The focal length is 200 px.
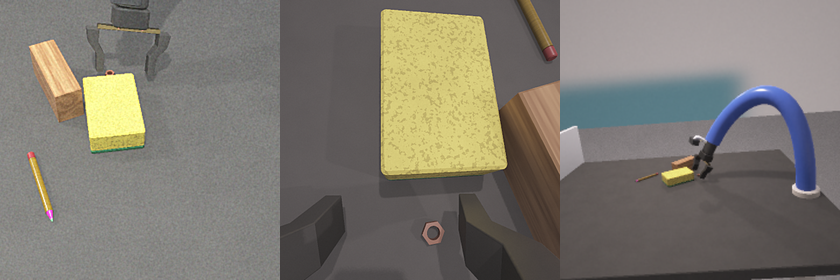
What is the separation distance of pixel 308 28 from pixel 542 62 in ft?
0.692

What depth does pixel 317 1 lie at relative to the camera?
0.598ft

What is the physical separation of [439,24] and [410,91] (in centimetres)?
5.7

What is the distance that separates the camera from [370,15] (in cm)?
18.3

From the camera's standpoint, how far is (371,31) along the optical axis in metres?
0.179

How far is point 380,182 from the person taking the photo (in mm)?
144

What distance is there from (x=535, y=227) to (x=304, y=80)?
7.86 inches

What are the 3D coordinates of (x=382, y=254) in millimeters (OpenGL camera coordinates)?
(-24, -73, -132)

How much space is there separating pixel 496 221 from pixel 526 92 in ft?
0.301

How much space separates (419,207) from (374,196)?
0.105 ft

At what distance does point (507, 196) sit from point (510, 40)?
147 millimetres

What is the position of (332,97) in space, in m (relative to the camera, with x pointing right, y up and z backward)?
(-0.066, 0.032, -0.159)

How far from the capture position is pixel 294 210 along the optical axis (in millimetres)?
135

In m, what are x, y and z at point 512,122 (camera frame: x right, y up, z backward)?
(0.059, 0.011, -0.124)

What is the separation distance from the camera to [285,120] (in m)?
0.150

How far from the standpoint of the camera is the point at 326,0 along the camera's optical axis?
0.183m

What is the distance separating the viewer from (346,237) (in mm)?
133

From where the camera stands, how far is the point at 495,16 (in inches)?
7.79
